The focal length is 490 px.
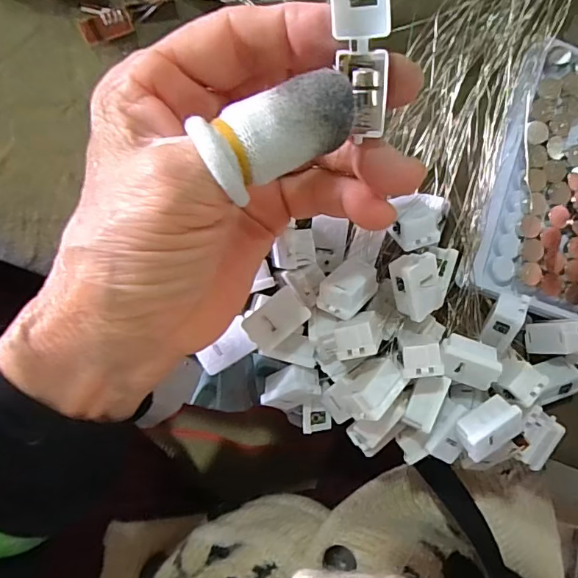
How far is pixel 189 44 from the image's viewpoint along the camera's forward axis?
0.157 metres

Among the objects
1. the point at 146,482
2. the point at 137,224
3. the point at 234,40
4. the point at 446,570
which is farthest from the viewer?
the point at 146,482

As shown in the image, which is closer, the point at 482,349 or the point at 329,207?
the point at 329,207

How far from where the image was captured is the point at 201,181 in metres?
0.136

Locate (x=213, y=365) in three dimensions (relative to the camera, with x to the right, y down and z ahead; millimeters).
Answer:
(-33, 34, 223)

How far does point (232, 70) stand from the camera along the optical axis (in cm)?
16.4

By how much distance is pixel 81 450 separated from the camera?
0.247 m

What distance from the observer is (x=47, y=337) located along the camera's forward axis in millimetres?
163

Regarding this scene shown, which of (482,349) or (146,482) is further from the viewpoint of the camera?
(146,482)

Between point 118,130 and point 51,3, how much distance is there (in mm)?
129

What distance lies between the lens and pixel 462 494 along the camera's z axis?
293 mm

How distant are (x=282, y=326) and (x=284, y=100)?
0.097 meters

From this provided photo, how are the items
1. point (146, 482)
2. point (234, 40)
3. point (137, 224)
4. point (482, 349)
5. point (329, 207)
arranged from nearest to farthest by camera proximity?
1. point (137, 224)
2. point (234, 40)
3. point (329, 207)
4. point (482, 349)
5. point (146, 482)

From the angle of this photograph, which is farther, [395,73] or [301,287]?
[301,287]

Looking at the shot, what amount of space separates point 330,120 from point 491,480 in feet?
0.961

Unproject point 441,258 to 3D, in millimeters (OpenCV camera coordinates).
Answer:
(70, -14, 217)

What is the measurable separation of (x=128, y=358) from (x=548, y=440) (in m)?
0.193

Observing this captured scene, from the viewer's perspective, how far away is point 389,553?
0.256 meters

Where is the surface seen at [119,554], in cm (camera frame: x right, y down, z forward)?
(-9.4, 15.0, 27.9)

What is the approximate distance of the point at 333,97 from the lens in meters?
0.140

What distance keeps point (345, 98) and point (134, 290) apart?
0.082 m

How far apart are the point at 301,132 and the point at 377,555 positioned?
0.743 ft

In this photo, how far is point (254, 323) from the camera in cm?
20.6
